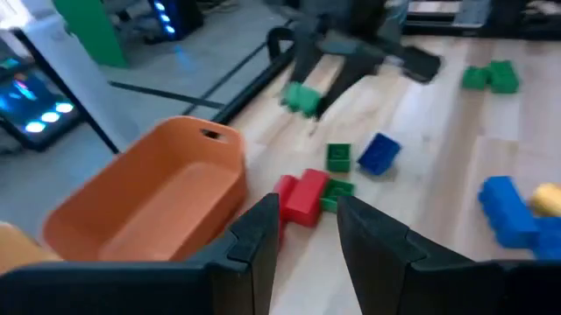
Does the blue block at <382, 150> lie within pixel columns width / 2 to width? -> Yes
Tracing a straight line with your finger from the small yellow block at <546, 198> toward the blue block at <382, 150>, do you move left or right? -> Left
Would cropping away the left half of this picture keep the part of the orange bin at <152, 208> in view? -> No
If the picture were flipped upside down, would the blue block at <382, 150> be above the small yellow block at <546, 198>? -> No
